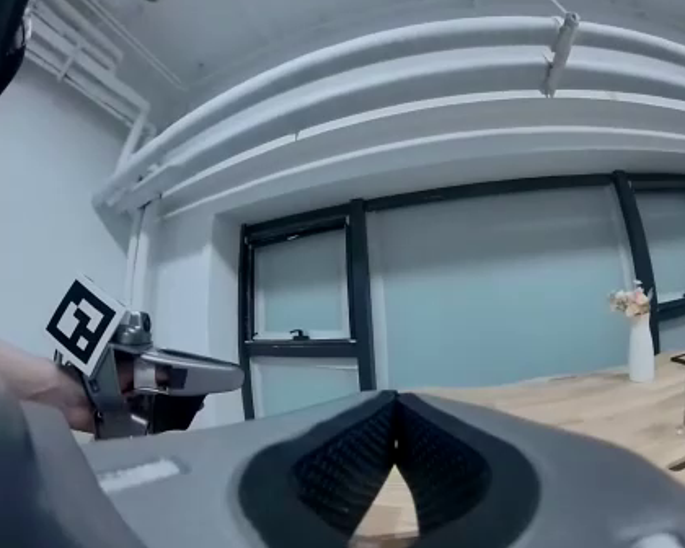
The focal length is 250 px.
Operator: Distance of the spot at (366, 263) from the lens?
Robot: Close to 1.47 metres.
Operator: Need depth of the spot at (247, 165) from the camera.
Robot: 1.47 metres, roughly.
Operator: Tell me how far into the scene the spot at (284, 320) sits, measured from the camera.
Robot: Its depth is about 1.74 metres.
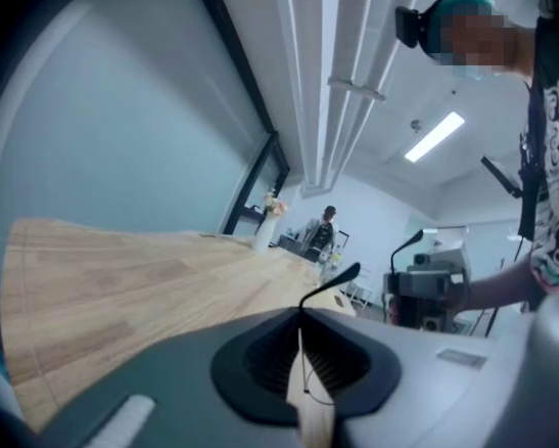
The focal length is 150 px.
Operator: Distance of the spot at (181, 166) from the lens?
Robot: Close to 0.86 metres.
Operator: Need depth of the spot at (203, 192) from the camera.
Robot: 1.15 metres, roughly.
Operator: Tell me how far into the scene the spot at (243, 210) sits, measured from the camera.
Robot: Its depth is about 1.69 metres.
